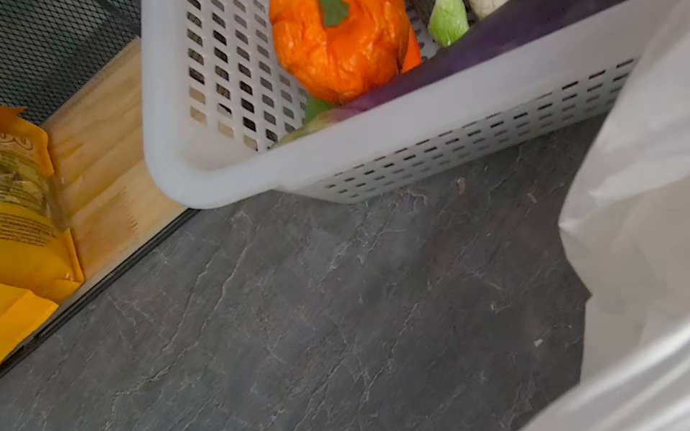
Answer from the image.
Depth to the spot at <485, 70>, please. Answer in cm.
15.8 centimeters
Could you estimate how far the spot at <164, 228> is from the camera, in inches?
14.0 inches
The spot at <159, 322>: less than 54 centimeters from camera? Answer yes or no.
yes
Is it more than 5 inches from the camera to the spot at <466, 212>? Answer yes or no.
yes
